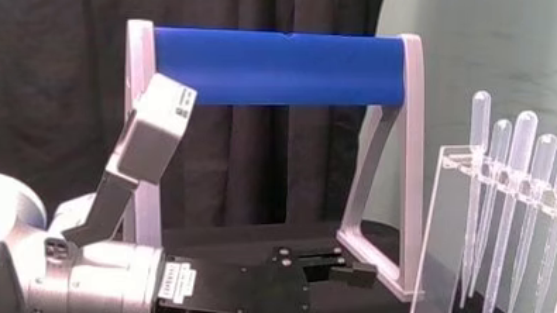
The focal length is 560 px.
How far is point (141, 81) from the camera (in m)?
0.48
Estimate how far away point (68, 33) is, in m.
1.12
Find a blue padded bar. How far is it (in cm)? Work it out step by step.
Position in the image: (234, 65)
Endpoints: (278, 105), (280, 33)
Size in pixels = √((280 − 278)² + (105 − 33)²) = 72 px
True size ≈ 6.8 cm
Distance from the camera = focal length × true size / size in pixels = 560 × 6.8 / 72 = 52.9 cm
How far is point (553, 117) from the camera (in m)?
0.86
